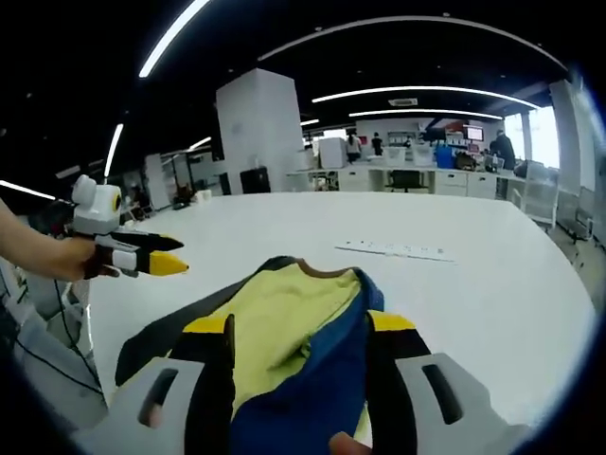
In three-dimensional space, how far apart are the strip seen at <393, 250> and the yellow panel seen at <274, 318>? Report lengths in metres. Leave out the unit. 0.30
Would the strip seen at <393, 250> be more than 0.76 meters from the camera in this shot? no
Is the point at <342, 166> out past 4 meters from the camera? no
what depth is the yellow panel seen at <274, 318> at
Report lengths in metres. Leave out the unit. 0.28
